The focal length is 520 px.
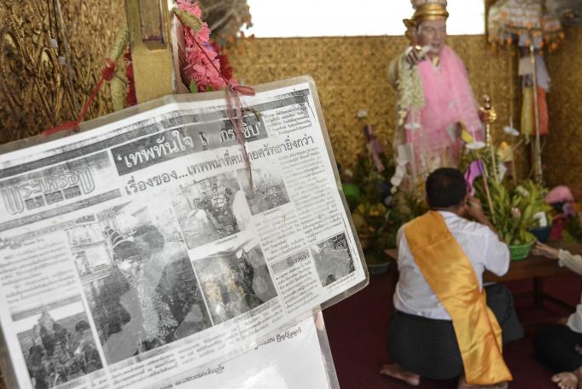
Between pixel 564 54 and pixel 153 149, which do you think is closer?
pixel 153 149

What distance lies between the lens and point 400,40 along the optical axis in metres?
5.96

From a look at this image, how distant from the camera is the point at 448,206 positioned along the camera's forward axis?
211 centimetres

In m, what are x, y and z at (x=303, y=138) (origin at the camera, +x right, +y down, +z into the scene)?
(0.02, -0.08, 0.78)

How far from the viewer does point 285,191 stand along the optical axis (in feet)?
2.46

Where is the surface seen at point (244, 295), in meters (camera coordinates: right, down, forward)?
(-0.06, 0.13, 0.68)

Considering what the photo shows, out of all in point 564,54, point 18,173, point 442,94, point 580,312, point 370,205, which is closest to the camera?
point 18,173

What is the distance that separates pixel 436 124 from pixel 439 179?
1.78m

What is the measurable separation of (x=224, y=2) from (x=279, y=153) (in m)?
4.91

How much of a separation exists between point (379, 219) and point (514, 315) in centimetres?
199

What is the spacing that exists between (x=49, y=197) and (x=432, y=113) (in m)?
3.46

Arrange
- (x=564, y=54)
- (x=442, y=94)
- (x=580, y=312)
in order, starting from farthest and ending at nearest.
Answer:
1. (x=564, y=54)
2. (x=442, y=94)
3. (x=580, y=312)

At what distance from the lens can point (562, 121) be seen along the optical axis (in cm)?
548

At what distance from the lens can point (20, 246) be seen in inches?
24.1

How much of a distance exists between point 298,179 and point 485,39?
5.96 meters

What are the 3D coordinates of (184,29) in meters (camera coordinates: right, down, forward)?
(-0.17, -0.27, 0.91)

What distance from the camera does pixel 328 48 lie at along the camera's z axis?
5883mm

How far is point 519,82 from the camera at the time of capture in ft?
19.7

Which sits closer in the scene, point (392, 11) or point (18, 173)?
point (18, 173)

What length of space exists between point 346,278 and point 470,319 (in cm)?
146

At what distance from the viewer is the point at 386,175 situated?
16.6ft

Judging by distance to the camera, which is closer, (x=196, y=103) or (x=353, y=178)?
(x=196, y=103)

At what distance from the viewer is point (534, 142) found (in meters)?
5.89
